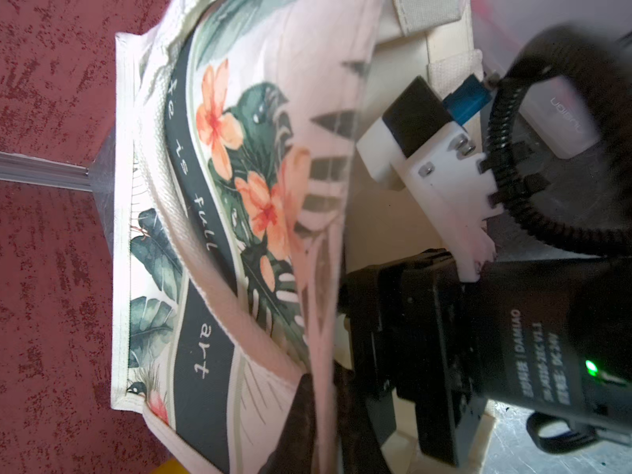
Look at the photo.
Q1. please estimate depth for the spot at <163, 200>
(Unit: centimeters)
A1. I'd estimate 17.9 cm.

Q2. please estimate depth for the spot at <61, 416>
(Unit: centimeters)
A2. I'd estimate 40.3 cm.

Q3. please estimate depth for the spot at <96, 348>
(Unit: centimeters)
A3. I'd estimate 47.5 cm.

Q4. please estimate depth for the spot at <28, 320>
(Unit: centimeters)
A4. I'd estimate 43.4 cm.

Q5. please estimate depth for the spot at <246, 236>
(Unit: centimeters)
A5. I'd estimate 13.7 cm.

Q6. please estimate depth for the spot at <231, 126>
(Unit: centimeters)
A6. I'd estimate 11.9 cm.

